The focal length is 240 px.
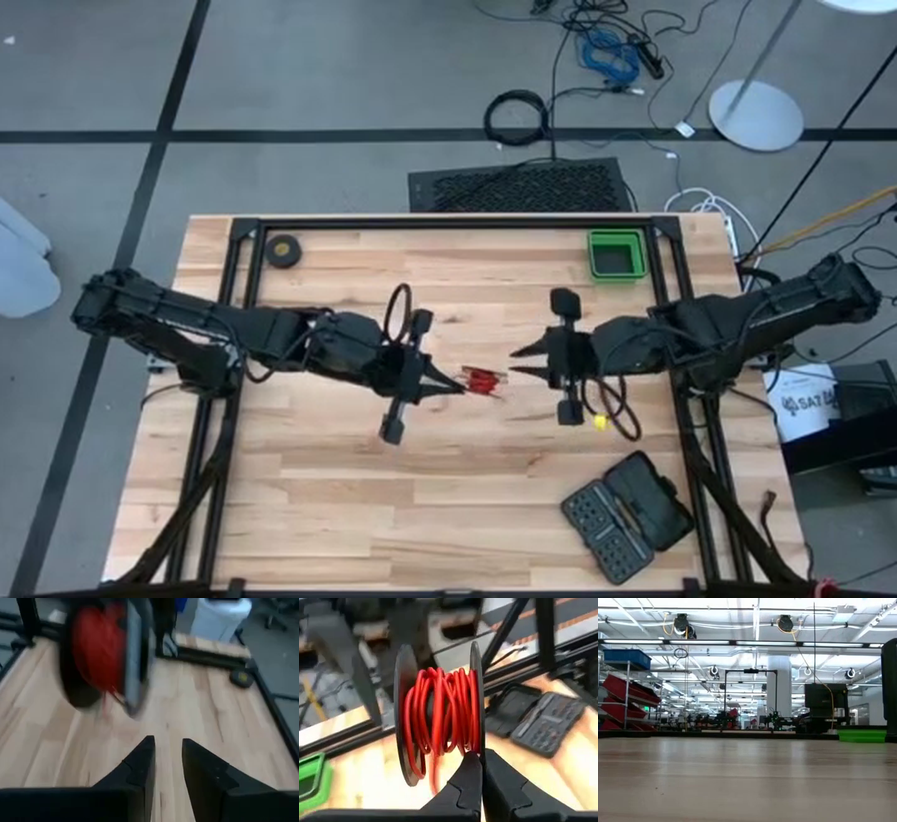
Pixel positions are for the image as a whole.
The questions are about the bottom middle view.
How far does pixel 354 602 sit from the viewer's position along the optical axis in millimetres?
181

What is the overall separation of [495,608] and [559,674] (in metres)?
2.788

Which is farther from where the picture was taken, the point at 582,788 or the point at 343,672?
the point at 582,788

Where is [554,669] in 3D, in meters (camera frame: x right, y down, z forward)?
(0.273, -0.104, 0.608)

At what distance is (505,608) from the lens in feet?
9.863

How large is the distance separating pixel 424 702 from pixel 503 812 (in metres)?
0.064

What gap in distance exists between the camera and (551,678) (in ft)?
1.940

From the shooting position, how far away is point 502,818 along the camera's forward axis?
0.068 m

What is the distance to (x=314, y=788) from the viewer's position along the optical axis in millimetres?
486

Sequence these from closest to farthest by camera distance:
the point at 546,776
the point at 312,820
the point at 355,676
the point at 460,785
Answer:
the point at 312,820 < the point at 460,785 < the point at 355,676 < the point at 546,776

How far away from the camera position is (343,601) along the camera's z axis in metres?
0.179

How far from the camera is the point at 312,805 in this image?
50.6cm

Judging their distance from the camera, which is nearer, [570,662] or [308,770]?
[308,770]

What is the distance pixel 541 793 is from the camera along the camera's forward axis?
2.52 inches

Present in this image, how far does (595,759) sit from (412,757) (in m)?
0.404

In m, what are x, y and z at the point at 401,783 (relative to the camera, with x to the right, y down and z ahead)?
(-0.097, 0.152, 0.493)

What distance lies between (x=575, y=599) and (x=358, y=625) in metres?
3.069
